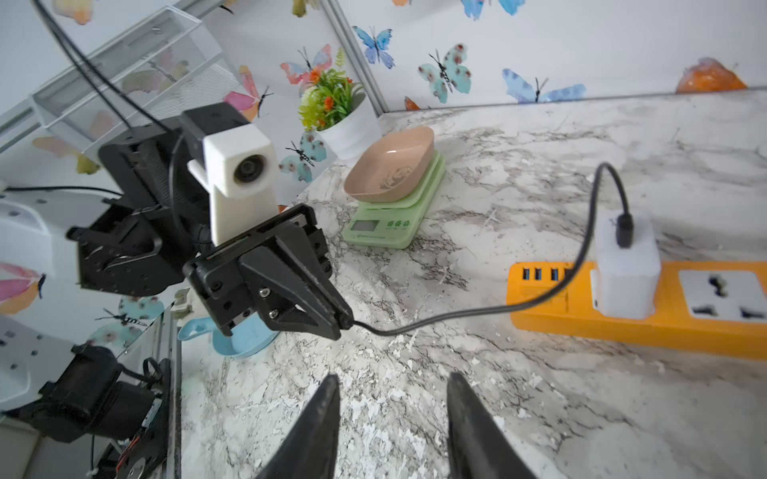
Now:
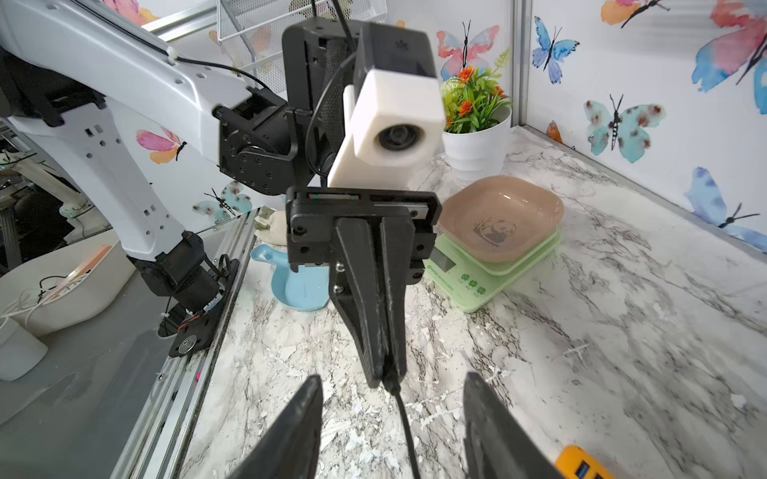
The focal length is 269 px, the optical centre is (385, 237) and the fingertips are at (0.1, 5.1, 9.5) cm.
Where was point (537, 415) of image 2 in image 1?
[487, 274]
